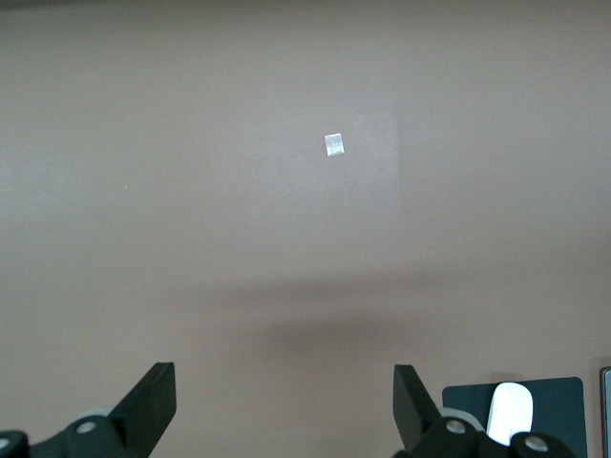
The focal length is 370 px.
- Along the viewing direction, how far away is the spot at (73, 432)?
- 10.3 cm.
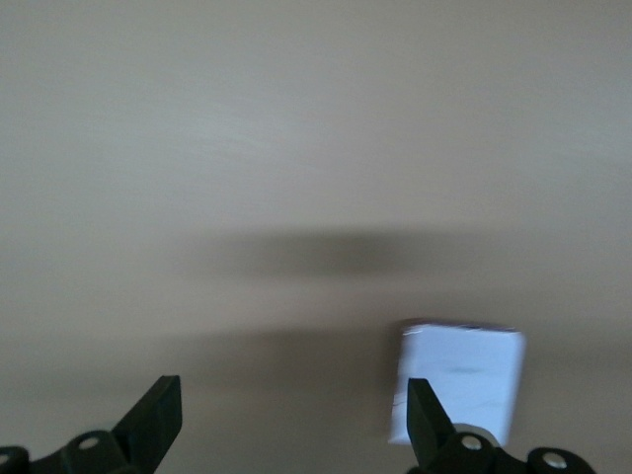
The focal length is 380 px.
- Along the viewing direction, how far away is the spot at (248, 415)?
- 27.4 cm.
